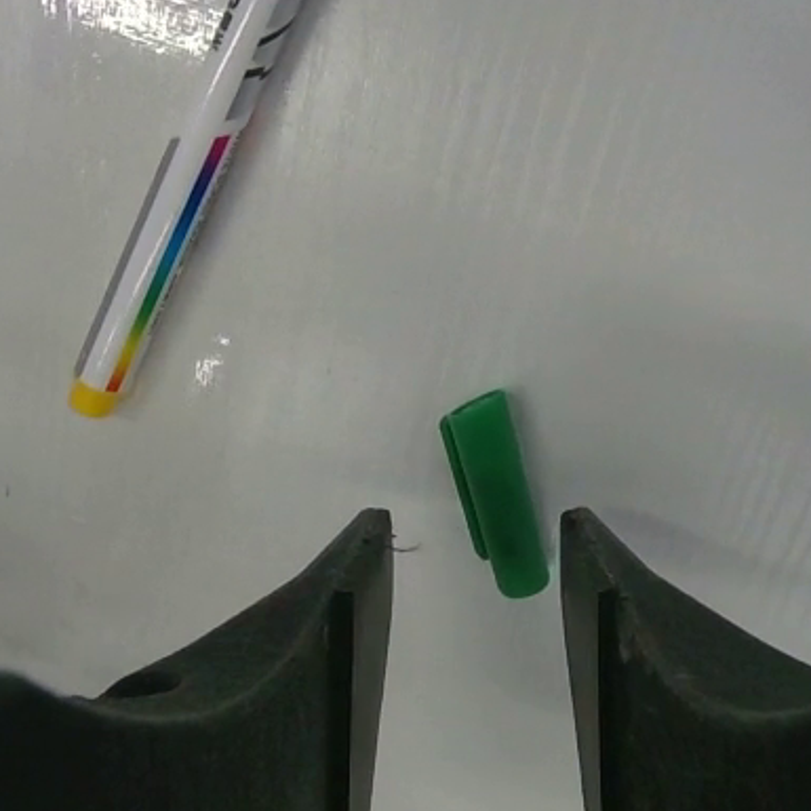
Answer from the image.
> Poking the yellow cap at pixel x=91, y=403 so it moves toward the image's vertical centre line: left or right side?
left
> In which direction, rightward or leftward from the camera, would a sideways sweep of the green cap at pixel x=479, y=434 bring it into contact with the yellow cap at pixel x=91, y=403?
leftward
